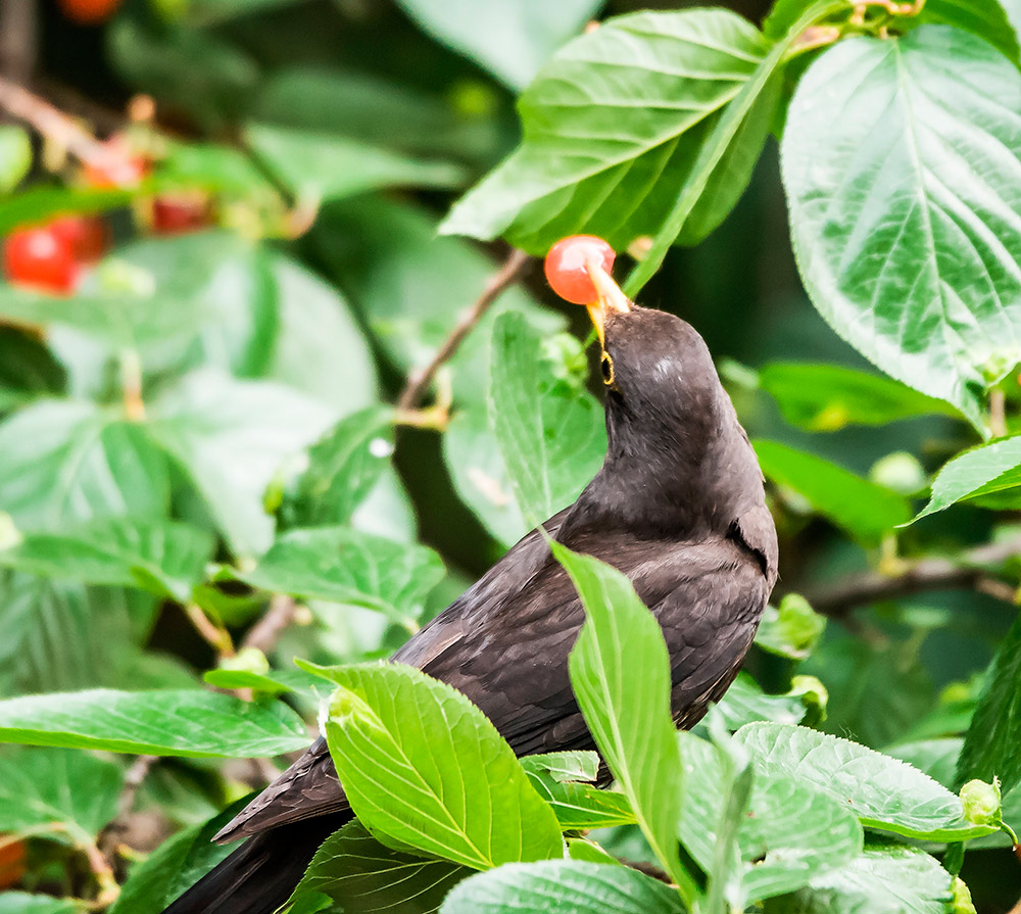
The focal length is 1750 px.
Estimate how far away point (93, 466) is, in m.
0.60
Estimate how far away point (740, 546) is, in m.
0.43
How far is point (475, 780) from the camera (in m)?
0.34
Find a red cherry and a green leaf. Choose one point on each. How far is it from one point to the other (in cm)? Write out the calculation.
Red cherry: pixel (577, 267), depth: about 42.7 cm
Green leaf: pixel (627, 702), depth: about 31.8 cm
Gap in the image plane: about 9.1 cm
Depth gap = 42.7 - 31.8 = 10.9 cm
Straight-line distance = sqrt(gap in the image plane^2 + depth gap^2) = sqrt(9.1^2 + 10.9^2) = 14.2 cm
